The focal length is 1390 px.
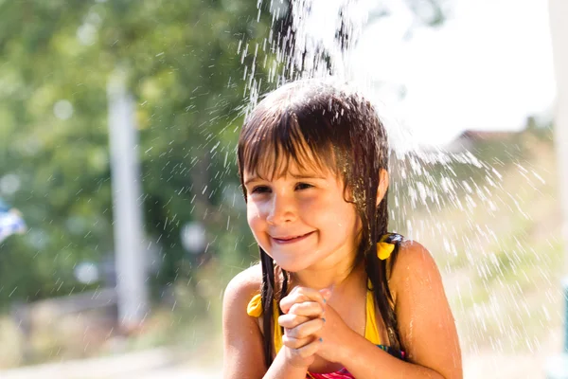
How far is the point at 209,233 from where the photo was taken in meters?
20.6

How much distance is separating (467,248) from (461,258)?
236 millimetres

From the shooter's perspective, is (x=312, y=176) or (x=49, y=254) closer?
(x=312, y=176)

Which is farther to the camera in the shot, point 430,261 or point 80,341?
point 80,341

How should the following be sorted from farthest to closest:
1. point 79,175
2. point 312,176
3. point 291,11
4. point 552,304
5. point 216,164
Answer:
point 79,175 > point 216,164 > point 552,304 > point 291,11 > point 312,176

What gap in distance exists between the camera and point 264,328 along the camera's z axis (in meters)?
3.53

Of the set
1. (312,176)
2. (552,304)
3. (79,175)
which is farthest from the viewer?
(79,175)

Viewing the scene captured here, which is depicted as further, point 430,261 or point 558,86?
point 558,86

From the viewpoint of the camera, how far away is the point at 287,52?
5.84m

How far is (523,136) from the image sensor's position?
11767 mm

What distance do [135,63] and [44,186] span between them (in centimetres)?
847

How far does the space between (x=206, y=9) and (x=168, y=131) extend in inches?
152

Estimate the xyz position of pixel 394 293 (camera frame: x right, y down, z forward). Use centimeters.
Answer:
(27, 25, 339)

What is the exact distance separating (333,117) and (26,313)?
20791 mm

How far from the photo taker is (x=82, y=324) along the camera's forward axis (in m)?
22.9

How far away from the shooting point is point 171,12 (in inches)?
626

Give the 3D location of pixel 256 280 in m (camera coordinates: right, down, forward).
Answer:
(-0.07, 0.24, 3.68)

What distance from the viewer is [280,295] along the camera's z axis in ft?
11.6

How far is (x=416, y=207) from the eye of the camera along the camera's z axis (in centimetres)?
624

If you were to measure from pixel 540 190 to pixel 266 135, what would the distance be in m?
9.33

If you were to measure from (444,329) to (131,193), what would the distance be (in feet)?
65.4

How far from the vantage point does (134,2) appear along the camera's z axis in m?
16.9

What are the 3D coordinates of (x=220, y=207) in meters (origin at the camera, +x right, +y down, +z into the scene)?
(-0.93, 0.26, 20.29)
